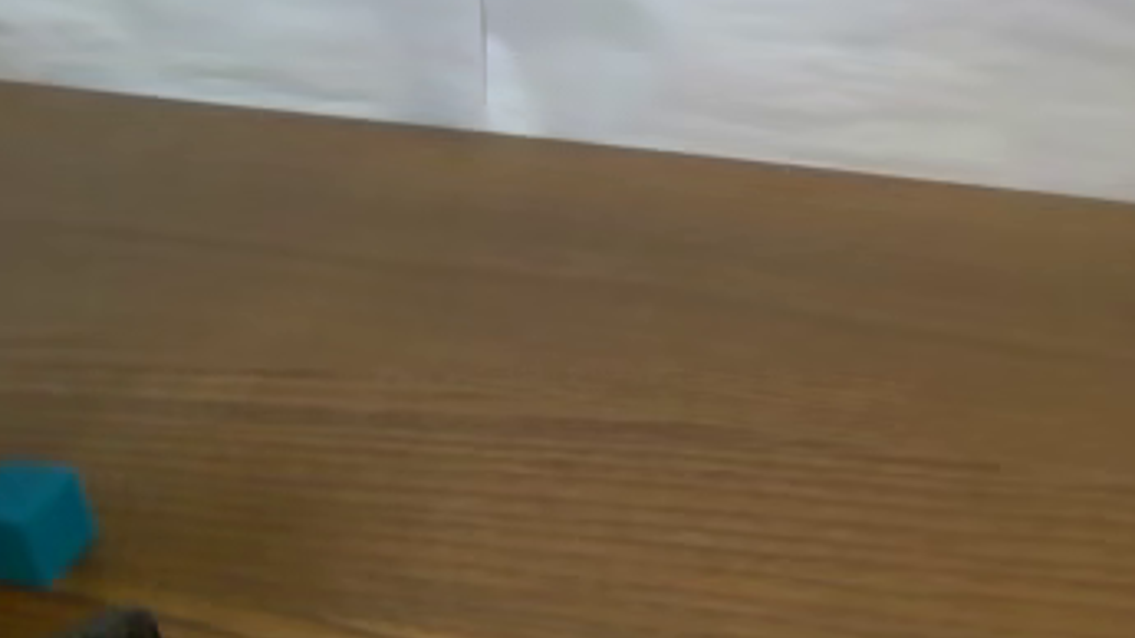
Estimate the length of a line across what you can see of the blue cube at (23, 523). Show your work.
Actual size ≈ 4.1 cm
Edge pixels: (4, 466), (45, 588)
Apparent size = √((45 − 4)² + (588 − 466)²) = 129 px
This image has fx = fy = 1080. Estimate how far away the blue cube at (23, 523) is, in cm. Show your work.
Distance from the camera = focal length × actual size ÷ apparent size = 1080 × 4.1 ÷ 129 = 34.3 cm
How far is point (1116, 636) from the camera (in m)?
0.337
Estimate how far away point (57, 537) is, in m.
0.333
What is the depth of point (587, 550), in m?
0.359
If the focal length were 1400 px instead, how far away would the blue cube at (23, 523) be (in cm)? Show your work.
Distance from the camera = focal length × actual size ÷ apparent size = 1400 × 4.1 ÷ 129 = 44.5 cm
